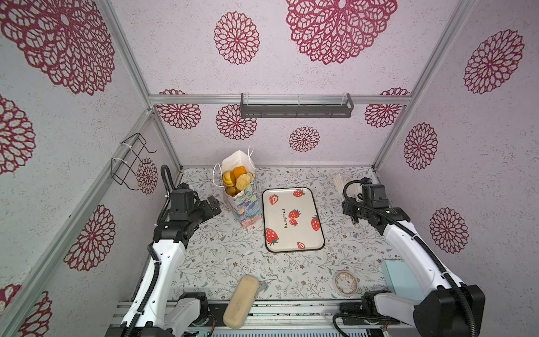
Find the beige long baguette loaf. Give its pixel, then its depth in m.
(246, 288), 0.792 m
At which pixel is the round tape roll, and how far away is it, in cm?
(345, 283), 83.2 cm
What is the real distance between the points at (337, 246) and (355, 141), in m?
0.598
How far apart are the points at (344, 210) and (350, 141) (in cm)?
54.9
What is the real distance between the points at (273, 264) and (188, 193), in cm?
49.0
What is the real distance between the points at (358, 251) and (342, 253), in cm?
7.2
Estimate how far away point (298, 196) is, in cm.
110.7
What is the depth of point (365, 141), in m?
1.157
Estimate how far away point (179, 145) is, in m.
1.162
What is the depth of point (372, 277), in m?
0.848
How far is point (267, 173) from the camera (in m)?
1.213
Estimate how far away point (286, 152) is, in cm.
122.2
